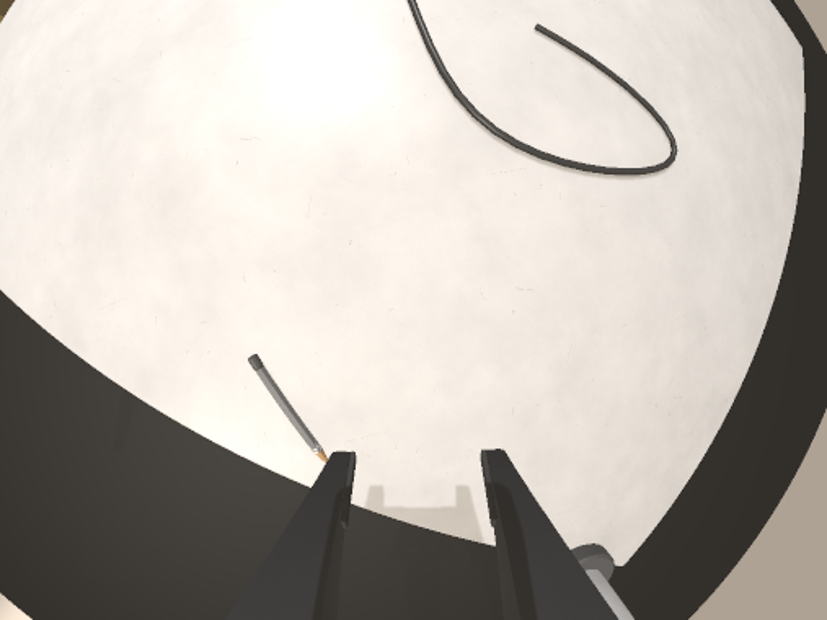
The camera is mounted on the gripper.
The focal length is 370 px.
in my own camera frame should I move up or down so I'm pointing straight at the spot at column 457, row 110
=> Up
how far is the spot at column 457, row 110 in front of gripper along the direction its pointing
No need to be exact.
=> 15 cm
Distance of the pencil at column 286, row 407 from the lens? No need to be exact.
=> 21 cm
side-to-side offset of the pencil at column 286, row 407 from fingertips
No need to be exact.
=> Left: 8 cm
